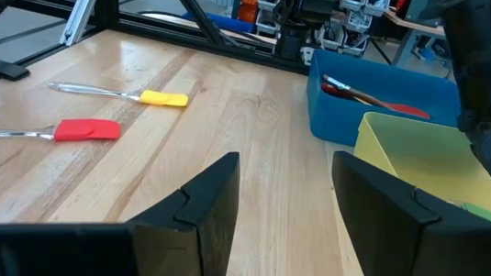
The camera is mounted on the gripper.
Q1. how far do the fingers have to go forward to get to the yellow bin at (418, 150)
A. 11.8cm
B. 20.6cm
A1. B.

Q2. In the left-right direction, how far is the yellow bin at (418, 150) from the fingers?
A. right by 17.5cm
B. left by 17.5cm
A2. A.

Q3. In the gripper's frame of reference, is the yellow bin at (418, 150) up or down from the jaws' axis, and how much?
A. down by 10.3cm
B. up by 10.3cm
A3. A.

